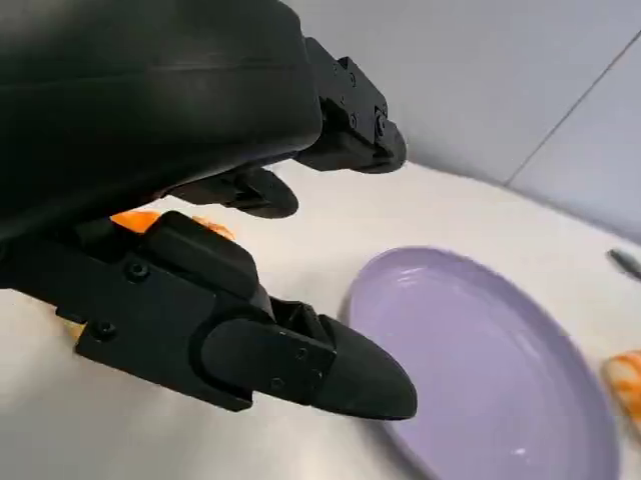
What's the range from the camera to the surface at (562, 26)?
Answer:
44.0 cm
What's the range from the camera to the surface at (358, 201)?
Answer:
40.3 cm
What's the range from the camera to the surface at (436, 220)?
Answer:
44.0 cm
What's the range from the camera to the plate at (481, 360)?
Answer:
29.5 cm
What's the range from the camera to the surface at (538, 391)?
Answer:
29.2 cm
